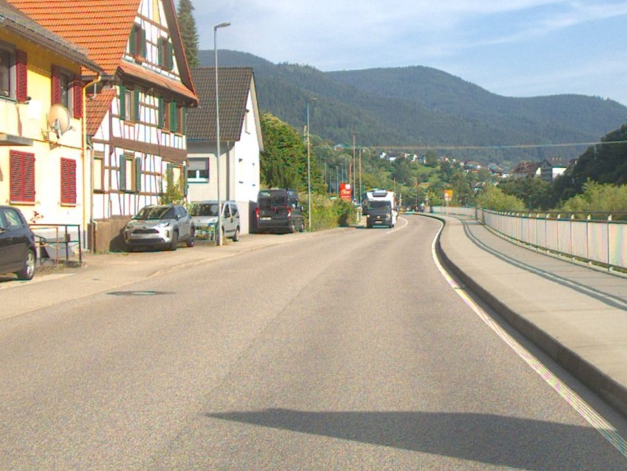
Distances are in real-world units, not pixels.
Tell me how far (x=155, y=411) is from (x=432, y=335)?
5.77 meters

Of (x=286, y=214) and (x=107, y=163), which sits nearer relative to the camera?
(x=107, y=163)

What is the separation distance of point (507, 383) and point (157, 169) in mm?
34923

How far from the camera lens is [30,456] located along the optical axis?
22.6 feet

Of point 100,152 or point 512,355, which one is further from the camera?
point 100,152

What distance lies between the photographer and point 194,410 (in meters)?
8.45

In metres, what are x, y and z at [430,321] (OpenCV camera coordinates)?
(1.66, 1.17, 15.23)

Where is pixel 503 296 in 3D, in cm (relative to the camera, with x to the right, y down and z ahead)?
(310, 94, 1727)

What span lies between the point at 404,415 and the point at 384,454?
114cm

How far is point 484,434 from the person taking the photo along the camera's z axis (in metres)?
7.53

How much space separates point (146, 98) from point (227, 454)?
36.2m

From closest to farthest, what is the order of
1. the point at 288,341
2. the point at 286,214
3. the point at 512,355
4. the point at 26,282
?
the point at 512,355 < the point at 288,341 < the point at 26,282 < the point at 286,214

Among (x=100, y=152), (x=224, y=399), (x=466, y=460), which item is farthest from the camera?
(x=100, y=152)

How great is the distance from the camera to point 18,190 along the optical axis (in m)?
28.6

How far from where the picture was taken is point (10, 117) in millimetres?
28304

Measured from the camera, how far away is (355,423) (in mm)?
8026

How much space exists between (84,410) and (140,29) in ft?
114

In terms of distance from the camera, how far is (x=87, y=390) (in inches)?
368

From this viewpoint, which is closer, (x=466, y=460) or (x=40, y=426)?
(x=466, y=460)

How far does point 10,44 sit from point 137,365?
19.5 m

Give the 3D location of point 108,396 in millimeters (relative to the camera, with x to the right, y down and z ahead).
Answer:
(-1728, 1291, 9228)

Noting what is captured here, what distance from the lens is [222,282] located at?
23.3m

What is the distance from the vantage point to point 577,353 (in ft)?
34.0
